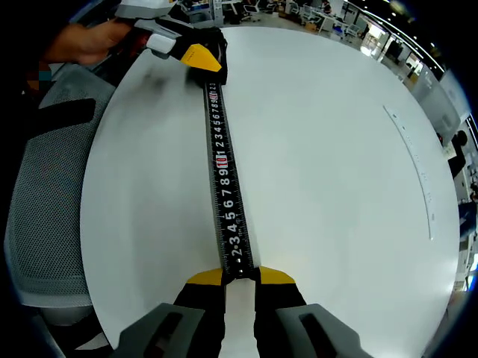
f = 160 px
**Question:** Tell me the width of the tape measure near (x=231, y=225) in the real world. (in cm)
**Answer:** 2.2 centimetres.

